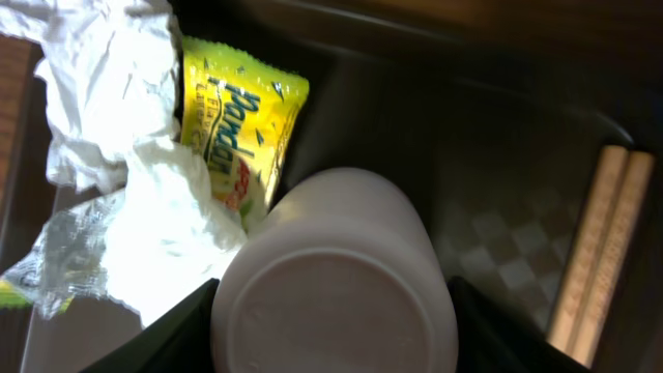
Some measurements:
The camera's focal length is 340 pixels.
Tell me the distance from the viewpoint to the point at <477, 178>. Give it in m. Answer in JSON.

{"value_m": 0.150}

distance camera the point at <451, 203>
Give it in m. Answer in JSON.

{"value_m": 0.152}

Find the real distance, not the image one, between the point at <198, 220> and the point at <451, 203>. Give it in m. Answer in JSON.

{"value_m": 0.108}

